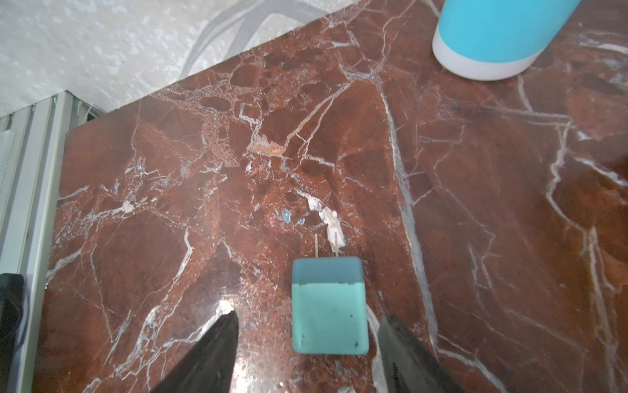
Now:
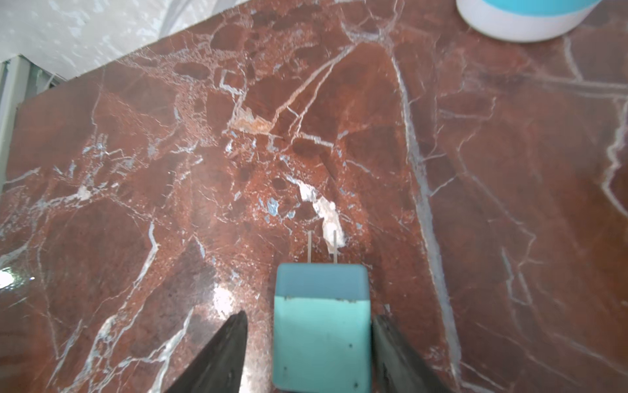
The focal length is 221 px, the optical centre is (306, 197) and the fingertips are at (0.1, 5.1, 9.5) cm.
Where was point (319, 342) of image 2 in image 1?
[327, 315]
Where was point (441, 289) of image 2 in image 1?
[422, 278]
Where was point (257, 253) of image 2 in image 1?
[274, 253]
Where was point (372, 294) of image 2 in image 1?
[367, 282]
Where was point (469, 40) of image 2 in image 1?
[443, 79]
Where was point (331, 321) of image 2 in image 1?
[336, 299]
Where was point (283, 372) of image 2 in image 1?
[302, 339]
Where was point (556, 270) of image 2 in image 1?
[511, 261]
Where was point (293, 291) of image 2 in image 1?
[306, 279]
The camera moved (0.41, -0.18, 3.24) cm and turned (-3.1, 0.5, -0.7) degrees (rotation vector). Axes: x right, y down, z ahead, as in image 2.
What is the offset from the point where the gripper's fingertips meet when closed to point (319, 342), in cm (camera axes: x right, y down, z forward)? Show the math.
Match in image 1: (327, 315)
Lens distortion: small
Without the rotation = (327, 315) rotated by (3.1, -0.5, 0.7) degrees = (323, 300)
Shift in y = 300 - 342 = -42 px
Pixels from centre = 300 - 197 = 103 px
Depth = (focal length * move down - pixels from centre * move ahead) / shift = (221 * (-0.18) - 103 * 3.24) / (-42) = (-39.78 - 333.72) / (-42) = -373.5 / (-42) = 8.9 cm
Right of the camera ~ 0.5 cm
Down from the camera ~ 5.4 cm
From the fingertips = (right, down, depth) - fingertips = (0.5, 5.4, 8.9) - (0.1, 5.1, 9.5) = (0.4, 0.3, -0.6) cm
Between the fingers? yes
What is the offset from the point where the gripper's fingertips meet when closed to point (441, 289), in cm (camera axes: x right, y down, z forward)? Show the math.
Match in image 1: (422, 278)
Lens distortion: small
Without the rotation = (422, 278) rotated by (3.1, -0.5, 0.7) degrees = (417, 266)
Shift in x = 417 - 441 = -24 px
Pixels from centre = 417 - 306 = 111 px
Depth = (focal length * move right - pixels from centre * move ahead) / shift = (221 * 0.41 - 111 * 3.24) / (-24) = (90.61 - 359.64) / (-24) = -269.03 / (-24) = 11.2 cm
Right of the camera ~ 6.9 cm
Down from the camera ~ 4.3 cm
From the fingertips = (right, down, depth) - fingertips = (6.9, 4.3, 11.2) - (0.1, 5.1, 9.5) = (6.8, -0.8, 1.7) cm
Between the fingers? no
